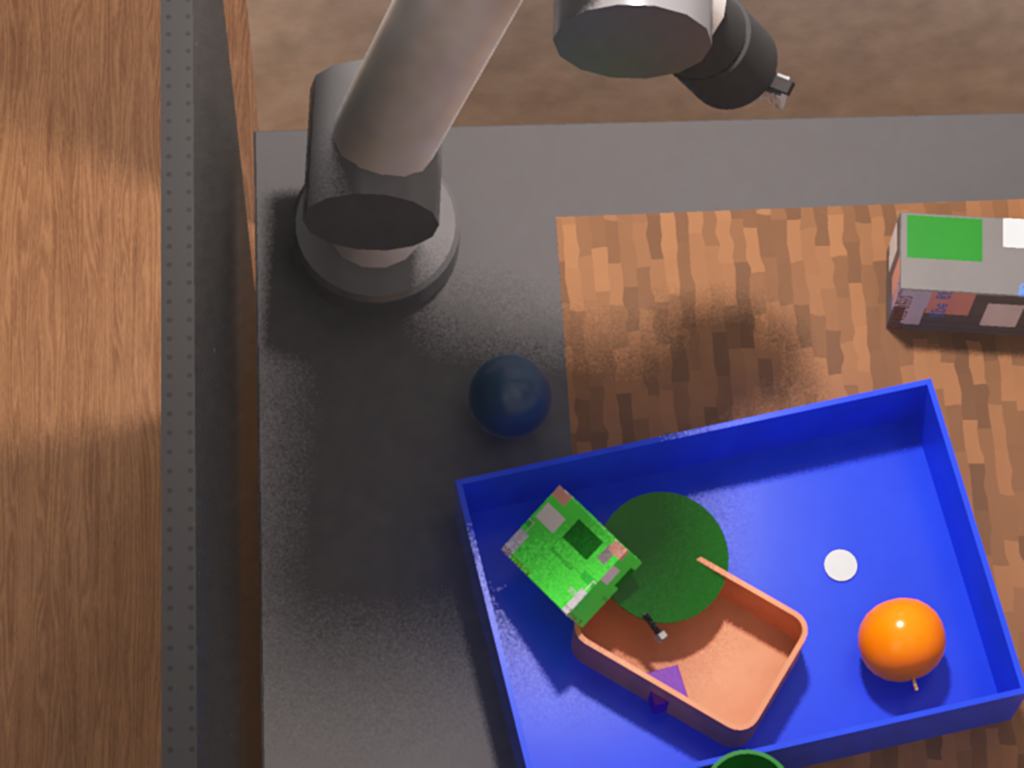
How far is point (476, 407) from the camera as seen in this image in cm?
249.3

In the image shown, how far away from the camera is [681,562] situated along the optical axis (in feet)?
8.012

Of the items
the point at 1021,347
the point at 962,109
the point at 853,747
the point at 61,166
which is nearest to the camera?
the point at 853,747

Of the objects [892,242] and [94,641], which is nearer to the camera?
[892,242]

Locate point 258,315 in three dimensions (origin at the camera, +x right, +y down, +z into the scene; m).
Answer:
(-0.204, -0.055, 2.566)

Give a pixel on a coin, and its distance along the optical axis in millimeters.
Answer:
(840, 565), 2497 millimeters

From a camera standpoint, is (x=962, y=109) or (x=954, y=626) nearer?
(x=954, y=626)

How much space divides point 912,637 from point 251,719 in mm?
556

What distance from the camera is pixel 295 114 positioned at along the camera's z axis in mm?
3043

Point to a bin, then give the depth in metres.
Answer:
(708, 655), 2.465 metres

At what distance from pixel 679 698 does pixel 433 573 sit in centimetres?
22.5

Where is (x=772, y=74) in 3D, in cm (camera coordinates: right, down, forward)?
(18.4, -21.9, 225.3)

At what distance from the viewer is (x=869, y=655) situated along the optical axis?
242.6 cm

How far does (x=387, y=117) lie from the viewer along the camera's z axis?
2308 mm

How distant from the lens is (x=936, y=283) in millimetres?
2507

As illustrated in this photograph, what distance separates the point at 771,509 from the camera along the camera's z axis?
251.4 centimetres

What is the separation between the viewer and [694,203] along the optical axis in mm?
2615

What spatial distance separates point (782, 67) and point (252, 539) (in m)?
0.694

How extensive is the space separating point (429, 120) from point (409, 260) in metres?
0.264
